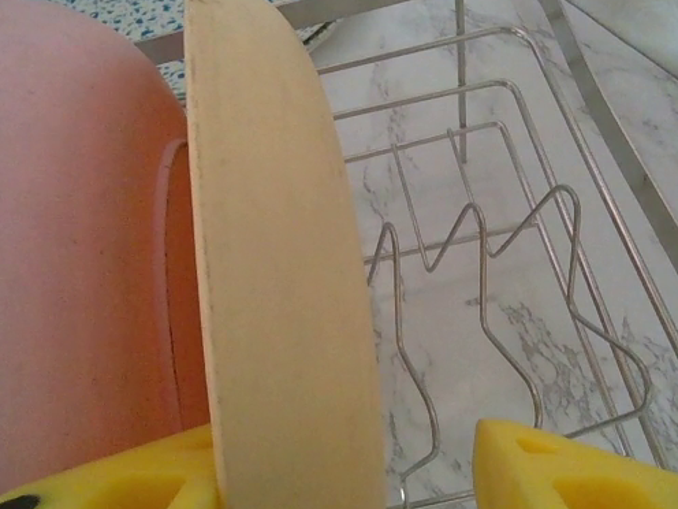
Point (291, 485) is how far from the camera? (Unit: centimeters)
6.9 centimeters
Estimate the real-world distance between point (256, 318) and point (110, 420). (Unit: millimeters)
34 millimeters
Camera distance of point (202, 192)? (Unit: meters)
0.066 meters
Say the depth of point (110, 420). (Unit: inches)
3.3 inches
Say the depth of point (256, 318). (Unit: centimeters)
6.8 centimeters
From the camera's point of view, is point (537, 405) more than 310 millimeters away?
No
